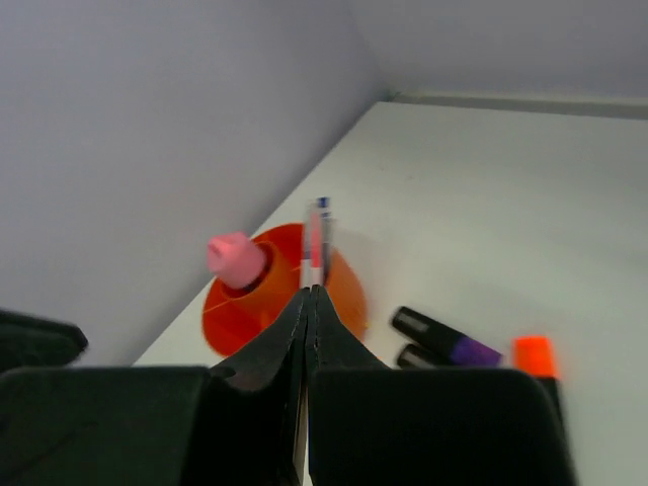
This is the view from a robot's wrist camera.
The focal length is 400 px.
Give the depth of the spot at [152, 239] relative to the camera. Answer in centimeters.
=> roughly 54.1cm
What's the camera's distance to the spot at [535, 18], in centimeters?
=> roughly 44.0cm
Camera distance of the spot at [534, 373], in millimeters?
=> roughly 282mm
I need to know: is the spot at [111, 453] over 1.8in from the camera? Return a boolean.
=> false
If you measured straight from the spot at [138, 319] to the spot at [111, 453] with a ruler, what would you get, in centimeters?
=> roughly 59.6cm
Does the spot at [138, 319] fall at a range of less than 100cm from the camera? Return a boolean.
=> true
